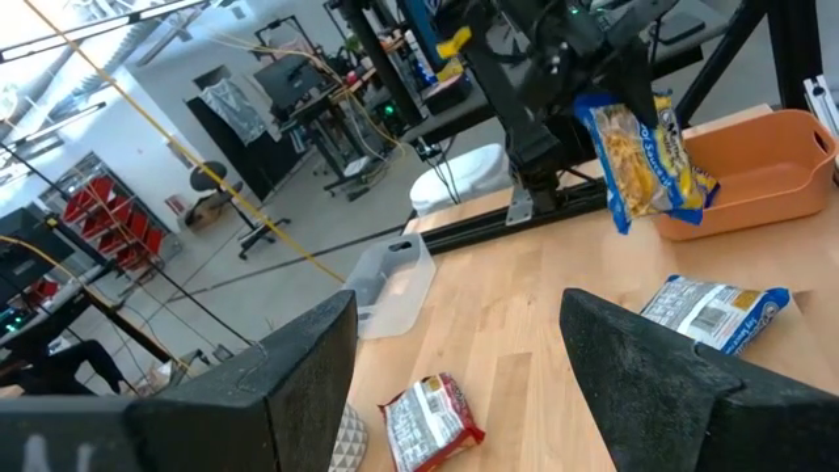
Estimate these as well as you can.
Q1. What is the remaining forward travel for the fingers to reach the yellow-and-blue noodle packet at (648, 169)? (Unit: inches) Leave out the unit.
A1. 12.1

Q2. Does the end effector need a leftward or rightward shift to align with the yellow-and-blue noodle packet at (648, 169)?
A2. right

